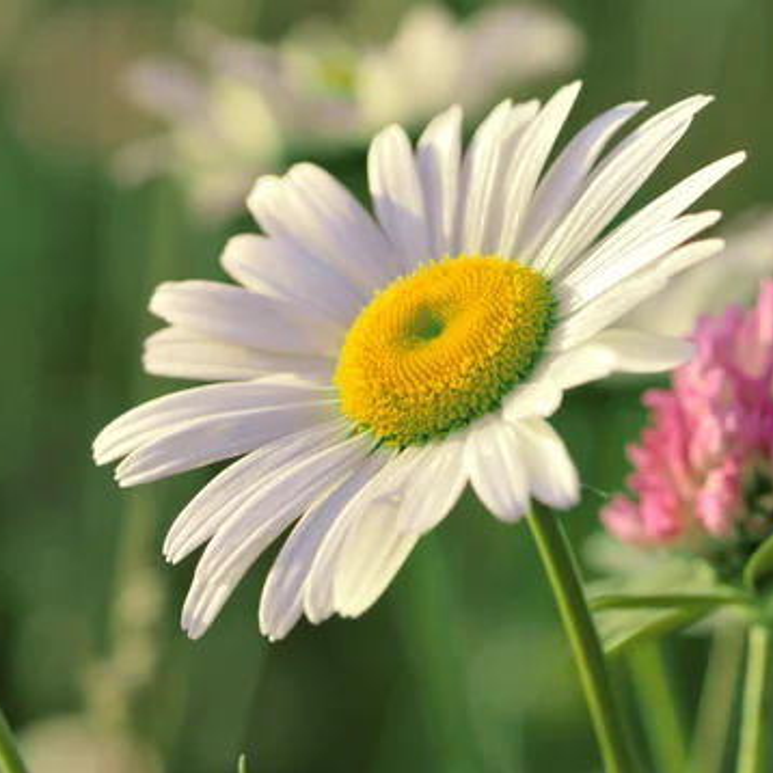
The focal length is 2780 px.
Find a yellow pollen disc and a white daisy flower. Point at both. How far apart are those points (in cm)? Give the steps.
Yellow pollen disc: at (443, 348), depth ≈ 19.2 cm
White daisy flower: at (404, 350), depth ≈ 19.6 cm
Gap across the image ≈ 0.3 cm
Depth gap = 19.6 − 19.2 = 0.4 cm
Total distance = √(gap across the image² + depth gap²) = √(0.3² + 0.4²) = 0.5 cm
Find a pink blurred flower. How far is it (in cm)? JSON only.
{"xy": [758, 441], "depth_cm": 19.6}
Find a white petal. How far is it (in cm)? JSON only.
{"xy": [197, 409], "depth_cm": 19.6}
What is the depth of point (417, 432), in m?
0.193
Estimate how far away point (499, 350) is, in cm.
19.0
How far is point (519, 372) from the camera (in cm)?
19.0
